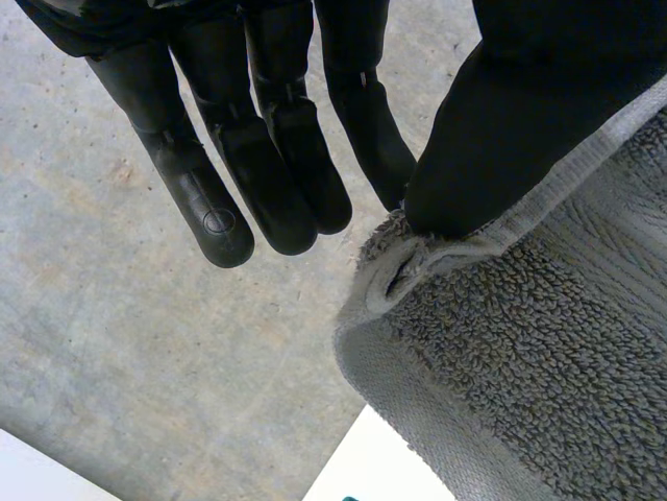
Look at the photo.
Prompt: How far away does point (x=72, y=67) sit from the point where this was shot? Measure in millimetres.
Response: About 482 mm

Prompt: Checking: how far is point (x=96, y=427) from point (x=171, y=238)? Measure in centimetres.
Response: About 24.4 cm

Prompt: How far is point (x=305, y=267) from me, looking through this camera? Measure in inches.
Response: About 20.3 in

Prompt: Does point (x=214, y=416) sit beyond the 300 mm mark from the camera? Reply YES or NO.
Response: YES

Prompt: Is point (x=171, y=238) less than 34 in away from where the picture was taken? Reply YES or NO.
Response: YES

